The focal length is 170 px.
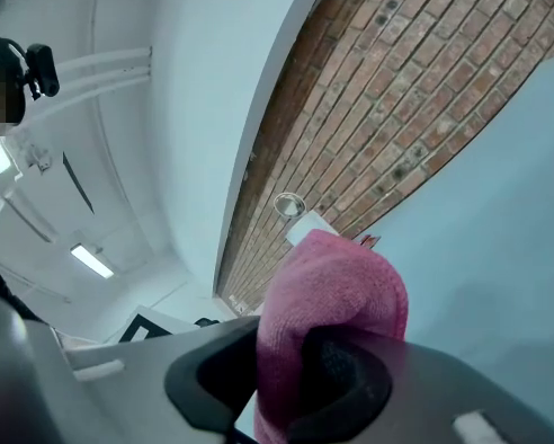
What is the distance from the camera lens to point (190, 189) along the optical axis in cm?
136.0

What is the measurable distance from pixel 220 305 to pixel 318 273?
13.565 ft

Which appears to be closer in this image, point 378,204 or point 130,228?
point 378,204

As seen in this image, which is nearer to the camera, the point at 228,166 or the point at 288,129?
the point at 288,129

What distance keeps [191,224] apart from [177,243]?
1.601 m

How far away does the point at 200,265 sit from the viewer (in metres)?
2.473

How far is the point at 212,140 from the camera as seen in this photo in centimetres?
85.6

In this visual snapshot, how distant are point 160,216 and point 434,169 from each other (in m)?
3.797

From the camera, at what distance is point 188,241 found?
7.483 feet

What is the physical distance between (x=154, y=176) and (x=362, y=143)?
2.570 meters

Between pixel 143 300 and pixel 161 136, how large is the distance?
366.3cm

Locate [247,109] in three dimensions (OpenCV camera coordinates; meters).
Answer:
(-0.121, -0.453, 0.617)

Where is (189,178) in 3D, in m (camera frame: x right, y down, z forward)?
(-0.702, -0.355, 1.274)

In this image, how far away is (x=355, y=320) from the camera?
0.076 metres

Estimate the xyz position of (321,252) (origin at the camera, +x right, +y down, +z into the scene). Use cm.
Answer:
(2.7, 1.9, 9.9)

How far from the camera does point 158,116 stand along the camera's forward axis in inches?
48.22

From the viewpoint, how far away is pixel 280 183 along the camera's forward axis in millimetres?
855

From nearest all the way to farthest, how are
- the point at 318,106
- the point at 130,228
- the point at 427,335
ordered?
the point at 427,335, the point at 318,106, the point at 130,228

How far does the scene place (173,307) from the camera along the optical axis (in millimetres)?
3234

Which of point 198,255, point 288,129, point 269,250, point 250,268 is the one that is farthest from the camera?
point 198,255

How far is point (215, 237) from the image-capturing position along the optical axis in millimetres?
1456

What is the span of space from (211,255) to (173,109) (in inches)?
56.70

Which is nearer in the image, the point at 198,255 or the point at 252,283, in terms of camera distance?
the point at 252,283
